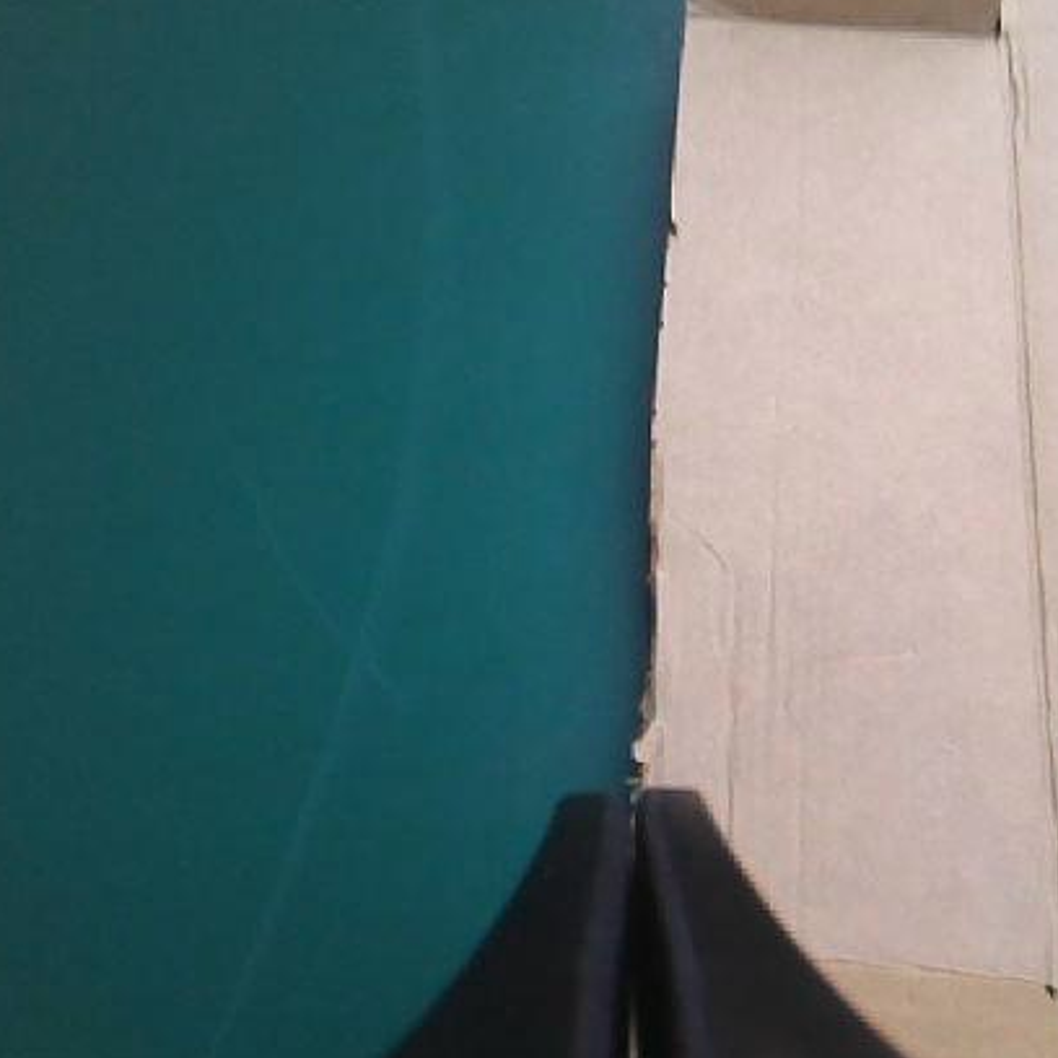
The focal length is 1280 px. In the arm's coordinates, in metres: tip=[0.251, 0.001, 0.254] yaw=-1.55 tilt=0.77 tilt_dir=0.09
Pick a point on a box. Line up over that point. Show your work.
Box: pixel (968, 509)
Where the gripper would land: (692, 1011)
Error right in the image ~ 0.080 m
Error up in the image ~ 0.122 m
Image right, in the arm's axes = (cos(yaw), sin(yaw)) = (cos(-1.55), sin(-1.55)) = (0.021, -1.000)
Image up, in the arm's axes = (-sin(yaw), cos(yaw)) = (1.000, 0.021)
Move = error right * image right + error up * image up = 0.080 * (0.021, -1.000) + 0.122 * (1.000, 0.021) = (0.124, -0.077) m
Target = tip + move = (0.251, 0.001) + (0.124, -0.077) = (0.375, -0.076) m
Length of the move = sqrt(0.124**2 + (-0.077)**2) = 0.146 m
Lined up before moving (within 0.02 m)? 0.146 >= 0.02, so no
